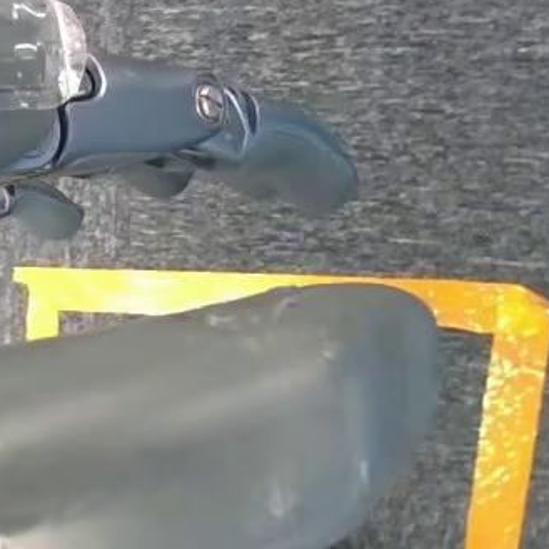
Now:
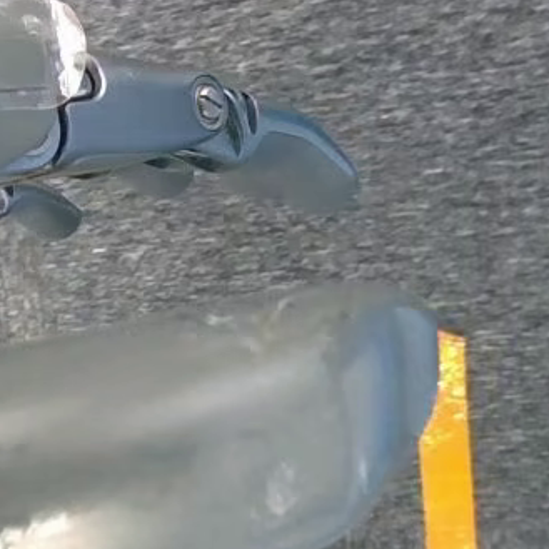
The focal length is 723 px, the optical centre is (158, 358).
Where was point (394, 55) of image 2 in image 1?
out of view
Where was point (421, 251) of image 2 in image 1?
[530, 204]
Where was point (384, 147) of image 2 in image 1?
[514, 84]
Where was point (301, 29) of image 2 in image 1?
out of view
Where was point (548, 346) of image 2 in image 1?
out of view
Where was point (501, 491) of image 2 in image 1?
out of view
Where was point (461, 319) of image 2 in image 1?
out of view
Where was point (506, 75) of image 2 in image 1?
out of view
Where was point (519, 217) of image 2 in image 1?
out of view
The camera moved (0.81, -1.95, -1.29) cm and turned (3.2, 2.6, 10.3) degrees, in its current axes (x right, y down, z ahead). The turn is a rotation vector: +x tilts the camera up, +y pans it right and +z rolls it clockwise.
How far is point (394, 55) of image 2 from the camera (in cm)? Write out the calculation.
In image 1: out of view, so can't triangulate
Depth ≈ 25.1 cm
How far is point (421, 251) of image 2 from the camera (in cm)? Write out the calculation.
In image 1: (530, 204)
Lens distortion: small
With the camera's turn undone = (530, 204) rotated by (-3.2, -2.6, -10.3) degrees = (457, 190)
Parallax in y = 190 − 251 = -61 px
Pixels from centre = 190 − 358 = -168 px
Depth = (focal length × move down − pixels from centre × move ahead) / parallax = (723 × (-1.95) − (-168) × (-1.29)) / (-61) = (-1409.85 − 216.72) / (-61) = -1626.57 / (-61) = 26.7 cm
